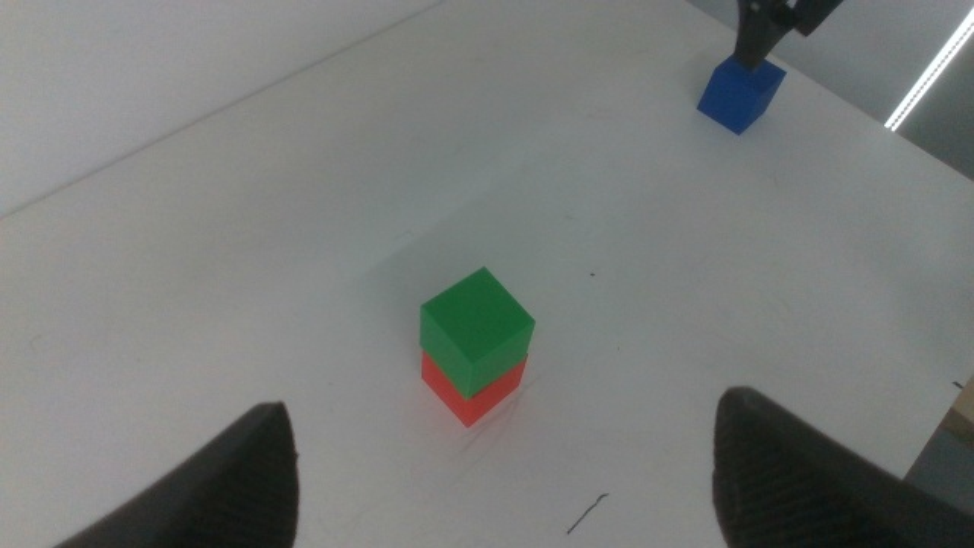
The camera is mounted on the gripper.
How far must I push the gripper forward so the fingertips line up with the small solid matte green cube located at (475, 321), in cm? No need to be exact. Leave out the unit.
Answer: 25
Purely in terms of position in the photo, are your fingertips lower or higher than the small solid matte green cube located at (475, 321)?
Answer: lower
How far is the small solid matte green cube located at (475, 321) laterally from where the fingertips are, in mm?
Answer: left: 11
